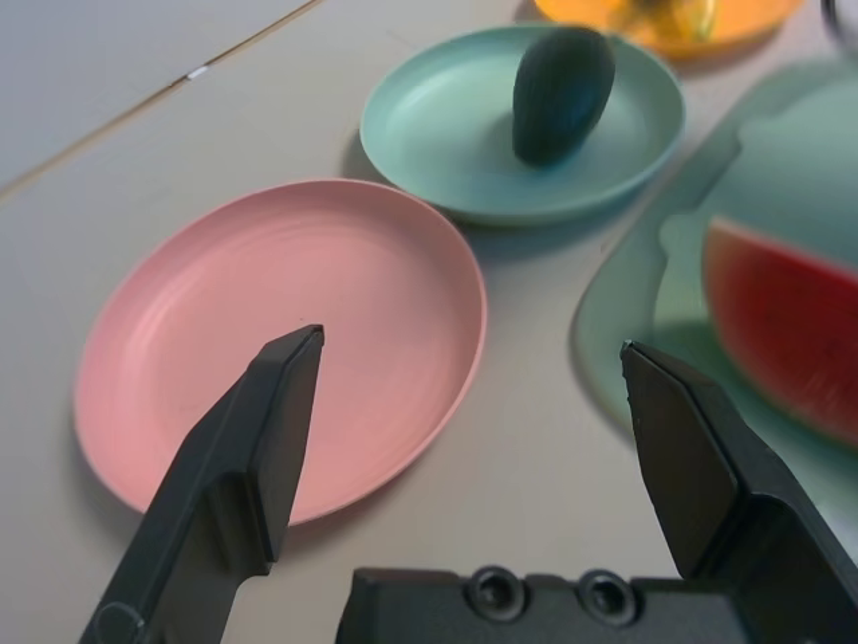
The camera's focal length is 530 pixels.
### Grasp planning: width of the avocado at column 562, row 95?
4.9 cm

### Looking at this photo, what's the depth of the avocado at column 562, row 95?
27.0 cm

